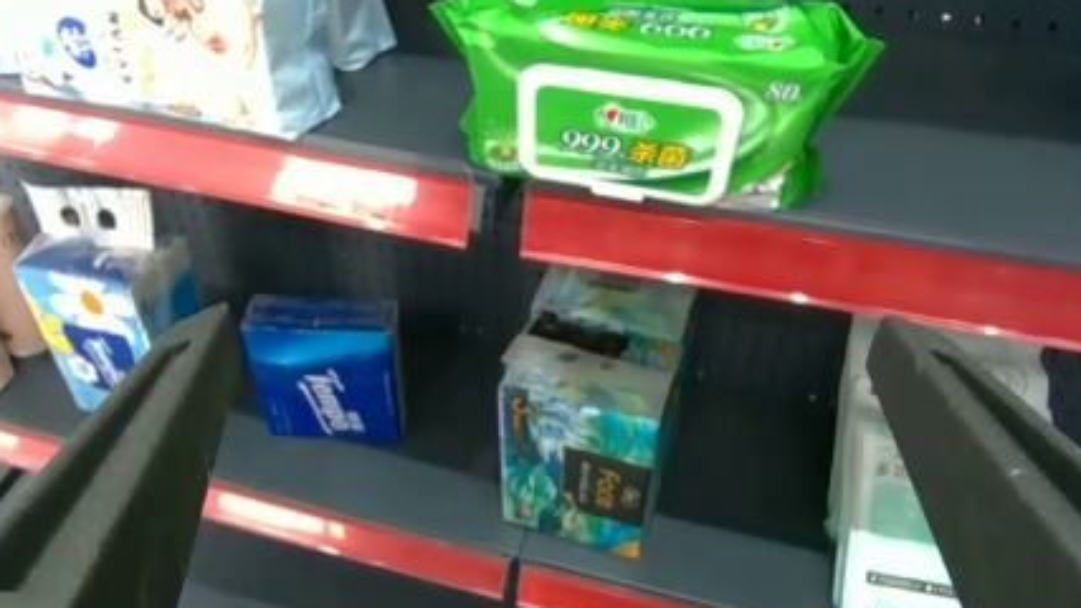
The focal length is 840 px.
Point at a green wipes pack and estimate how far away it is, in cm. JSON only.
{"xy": [659, 97], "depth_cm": 41.7}
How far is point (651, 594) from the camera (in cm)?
72.9
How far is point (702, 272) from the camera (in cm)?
47.9
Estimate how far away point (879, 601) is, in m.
0.683
